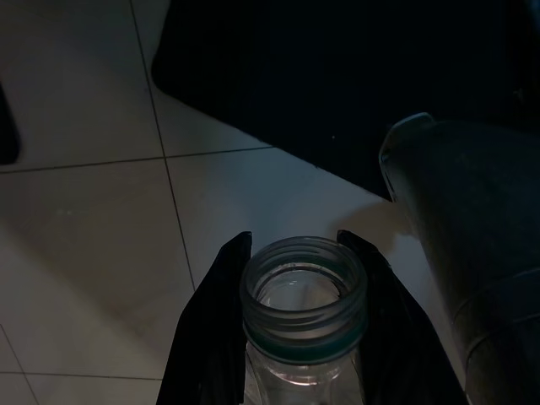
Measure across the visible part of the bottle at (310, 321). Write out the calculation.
Actual span ≈ 2.6 cm
Edges: (244, 321), (366, 321)
Span in pixels = 366 - 244 = 122 px
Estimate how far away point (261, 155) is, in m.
0.627
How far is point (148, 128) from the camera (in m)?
0.645
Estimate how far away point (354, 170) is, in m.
0.615
